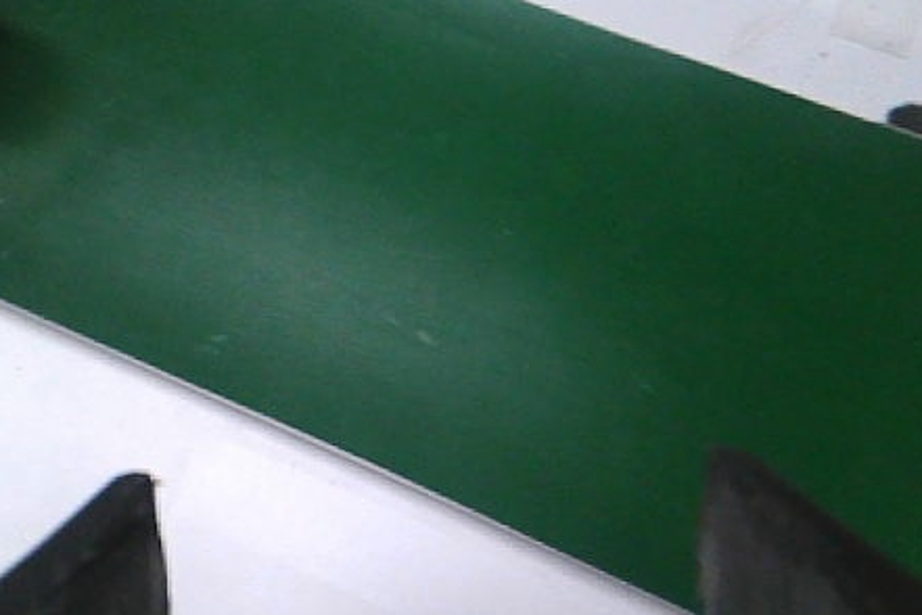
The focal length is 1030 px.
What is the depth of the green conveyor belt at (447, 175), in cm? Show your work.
Actual size ~ 14.3 cm
Edge pixels: (351, 448), (509, 1)
Size in pixels = sqrt((509 - 351)**2 + (448 - 1)**2) = 474 px
Depth = focal length * actual size / size in pixels = 1030 * 14.3 / 474 = 31.1 cm
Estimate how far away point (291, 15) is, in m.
0.32
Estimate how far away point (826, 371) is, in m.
0.28
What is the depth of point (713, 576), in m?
0.11
